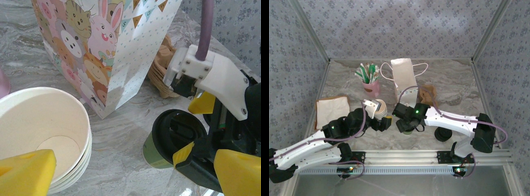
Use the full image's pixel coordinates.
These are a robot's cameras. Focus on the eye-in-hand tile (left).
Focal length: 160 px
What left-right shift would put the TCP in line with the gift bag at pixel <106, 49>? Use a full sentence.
Compared with the fingertips, the gift bag at pixel <106, 49> sits off to the side by 3.5cm left.

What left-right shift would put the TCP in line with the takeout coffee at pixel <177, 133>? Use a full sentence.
Compared with the fingertips, the takeout coffee at pixel <177, 133> sits off to the side by 6.1cm right.

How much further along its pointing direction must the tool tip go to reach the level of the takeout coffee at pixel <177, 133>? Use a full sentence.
The forward distance from the fingertips along the tool axis to the takeout coffee at pixel <177, 133> is 11.5cm.

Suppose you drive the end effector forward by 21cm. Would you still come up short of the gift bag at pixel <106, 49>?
nope

